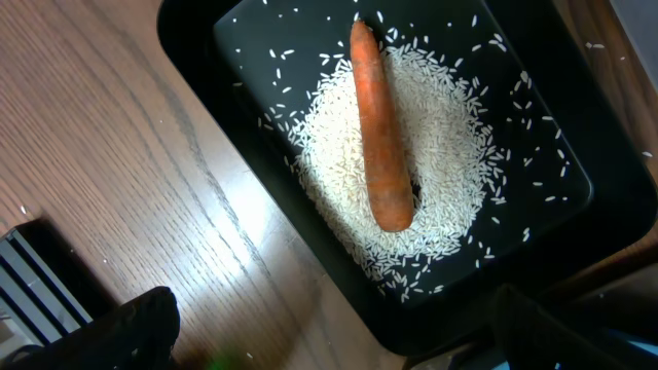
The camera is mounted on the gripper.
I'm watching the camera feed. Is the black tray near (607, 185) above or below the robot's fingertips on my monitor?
Above

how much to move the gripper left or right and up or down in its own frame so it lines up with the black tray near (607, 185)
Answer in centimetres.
Right: 18 cm / down: 2 cm

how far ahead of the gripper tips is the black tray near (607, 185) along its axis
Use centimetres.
12 cm

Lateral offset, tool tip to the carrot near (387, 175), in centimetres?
Right: 3 cm

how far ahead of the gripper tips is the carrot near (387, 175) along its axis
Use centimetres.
12 cm

